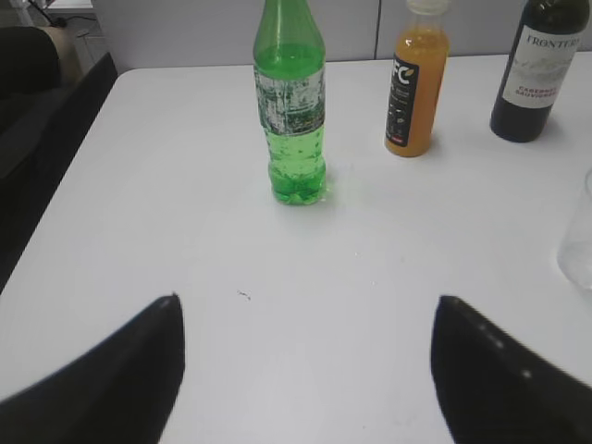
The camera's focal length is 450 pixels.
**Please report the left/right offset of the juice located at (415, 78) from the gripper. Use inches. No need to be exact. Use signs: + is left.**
-4

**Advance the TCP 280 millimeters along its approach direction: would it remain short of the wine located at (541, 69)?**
Yes.

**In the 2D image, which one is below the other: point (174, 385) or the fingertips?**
Point (174, 385).

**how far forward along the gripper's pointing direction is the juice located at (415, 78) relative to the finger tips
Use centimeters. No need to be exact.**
34

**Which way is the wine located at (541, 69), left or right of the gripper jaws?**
right

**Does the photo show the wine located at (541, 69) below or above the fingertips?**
Above.

